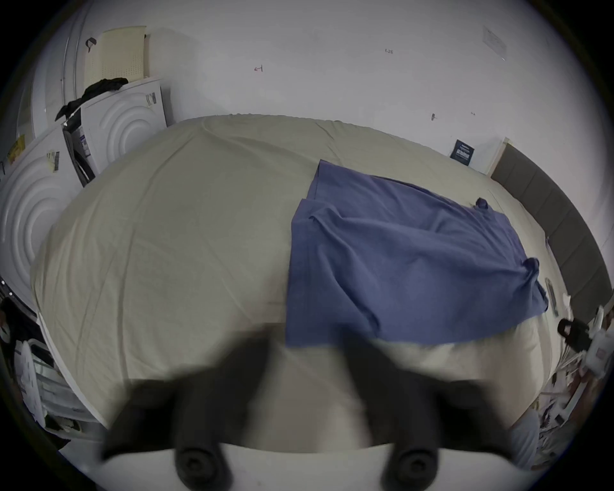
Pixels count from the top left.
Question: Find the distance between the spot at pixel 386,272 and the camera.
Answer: 6.8 in

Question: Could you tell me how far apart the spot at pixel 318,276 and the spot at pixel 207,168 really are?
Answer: 12.5 in

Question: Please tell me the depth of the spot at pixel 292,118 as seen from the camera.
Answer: 26.7 in

